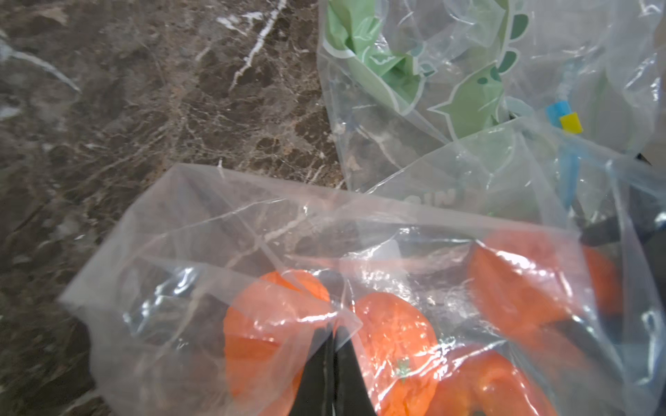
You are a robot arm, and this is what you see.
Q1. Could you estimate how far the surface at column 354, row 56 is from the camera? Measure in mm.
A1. About 192 mm.

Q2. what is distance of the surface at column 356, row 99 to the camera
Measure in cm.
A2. About 23 cm.

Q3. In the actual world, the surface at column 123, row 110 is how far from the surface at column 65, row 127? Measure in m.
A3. About 0.03 m.

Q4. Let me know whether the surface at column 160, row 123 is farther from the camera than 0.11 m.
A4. Yes.

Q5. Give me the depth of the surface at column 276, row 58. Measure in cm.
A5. About 22 cm.

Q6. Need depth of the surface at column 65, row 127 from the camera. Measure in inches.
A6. About 6 in.

